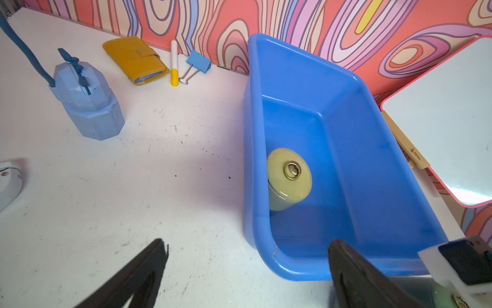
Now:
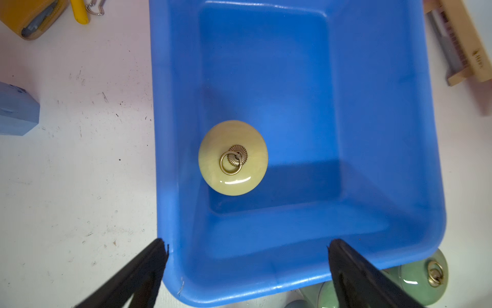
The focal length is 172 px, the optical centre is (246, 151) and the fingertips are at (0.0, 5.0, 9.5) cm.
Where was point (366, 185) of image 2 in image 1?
[371, 223]
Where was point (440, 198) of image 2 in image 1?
[436, 221]
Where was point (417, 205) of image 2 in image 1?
[421, 231]
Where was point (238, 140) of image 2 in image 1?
[294, 159]
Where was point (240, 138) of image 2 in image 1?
[295, 158]
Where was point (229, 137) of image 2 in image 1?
[288, 156]
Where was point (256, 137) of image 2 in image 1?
[303, 161]
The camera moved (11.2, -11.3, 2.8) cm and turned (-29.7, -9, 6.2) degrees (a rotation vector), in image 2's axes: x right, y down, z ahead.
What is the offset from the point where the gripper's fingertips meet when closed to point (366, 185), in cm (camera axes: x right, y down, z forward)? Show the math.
In image 1: (371, 223)
Lens distortion: small
With the camera's turn undone = (371, 223) rotated by (29.7, 9, -6.2) degrees = (411, 117)
Shift in y = 117 - 185 = -68 px
Pixels from centre = 117 - 151 = -34 px
Depth = (focal length × move down - pixels from centre × move ahead) / shift = (172 × (-11.3) - (-34) × 2.8) / (-68) = (-1943.6 - (-95.2)) / (-68) = -1848.4 / (-68) = 27.2 cm
Right of the camera ≈ 18.9 cm
Down from the camera ≈ 5.0 cm
From the fingertips = (right, down, depth) - fingertips = (18.9, 5.0, 27.2) - (0.0, 5.0, 9.5) = (18.9, 0.0, 17.7) cm
If I closed now, would that point be between the fingertips? no
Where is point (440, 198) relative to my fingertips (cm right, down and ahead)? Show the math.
In image 1: (436, 221)
Lens distortion: small
With the camera's turn undone = (436, 221) rotated by (29.7, 9, -6.2) degrees = (499, 107)
Shift in y = 107 - 198 = -91 px
Pixels from centre = 107 - 151 = -44 px
Depth = (focal length × move down - pixels from centre × move ahead) / shift = (172 × (-11.3) - (-44) × 2.8) / (-91) = (-1943.6 - (-123.2)) / (-91) = -1820.4 / (-91) = 20.0 cm
Right of the camera ≈ 22.6 cm
Down from the camera ≈ 5.2 cm
From the fingertips = (right, down, depth) - fingertips = (22.6, 5.2, 20.0) - (0.0, 5.0, 9.5) = (22.6, 0.2, 10.5) cm
If I closed now, would that point be between the fingertips? no
